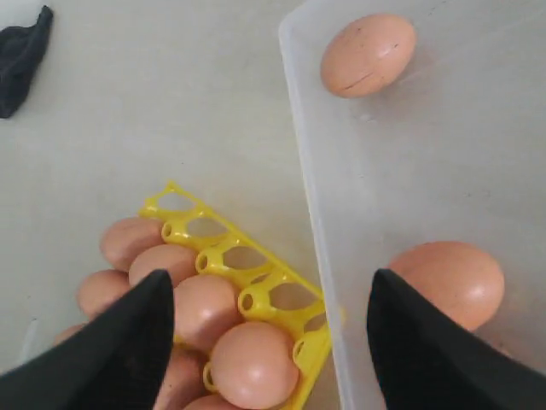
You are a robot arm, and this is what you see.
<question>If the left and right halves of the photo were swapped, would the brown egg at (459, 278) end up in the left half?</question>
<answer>yes</answer>
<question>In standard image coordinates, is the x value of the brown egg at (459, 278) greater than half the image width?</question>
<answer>yes</answer>
